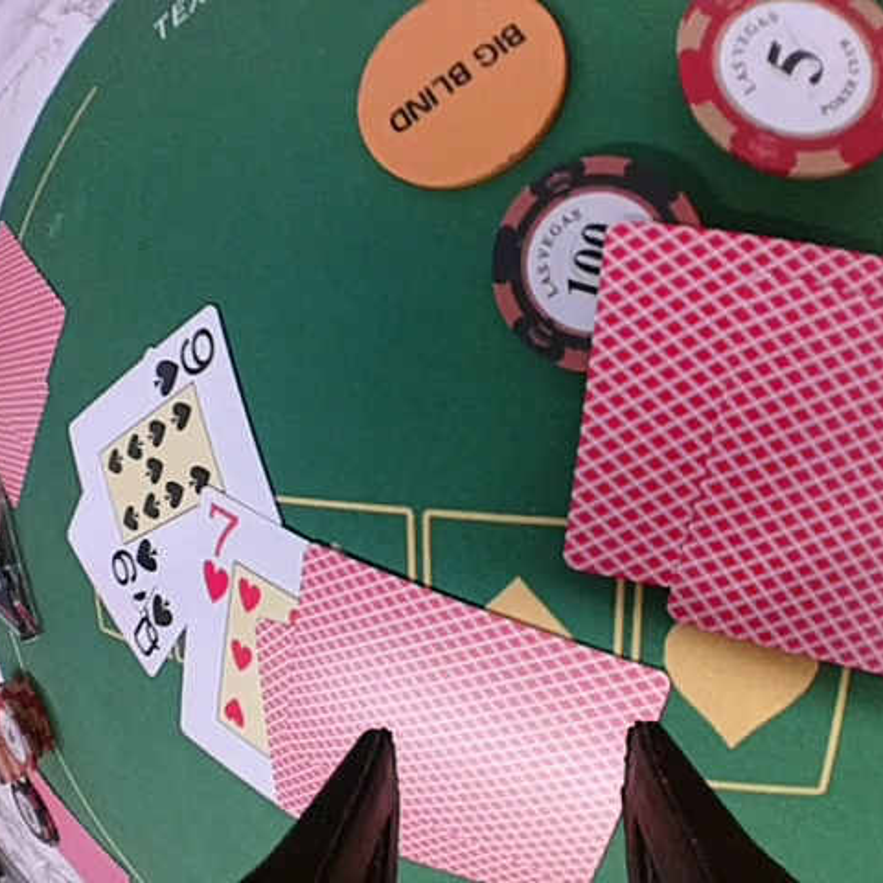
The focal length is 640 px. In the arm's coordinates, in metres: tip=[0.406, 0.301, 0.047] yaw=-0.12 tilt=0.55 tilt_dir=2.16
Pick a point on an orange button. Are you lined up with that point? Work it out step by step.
Orange button: pixel (460, 92)
Going straight down, the gripper lands at: (568, 683)
Gap right in the picture: about -0.020 m
Gap up in the picture: about 0.123 m
Picture right, in the arm's axes = (cos(yaw), sin(yaw)) = (cos(-0.12), sin(-0.12)) = (0.993, -0.120)
Picture up, in the arm's axes = (-sin(yaw), cos(yaw)) = (0.120, 0.993)
Move = gap right * picture right + gap up * picture up = -0.020 * (0.993, -0.120) + 0.123 * (0.120, 0.993) = (-0.005, 0.125) m
New position = tip + move = (0.406, 0.301) + (-0.005, 0.125) = (0.401, 0.426) m
Length of the move = sqrt((-0.005)^2 + 0.125^2) = 0.125 m
Lined up (within 0.02 m)? 0.125 >= 0.02, so no
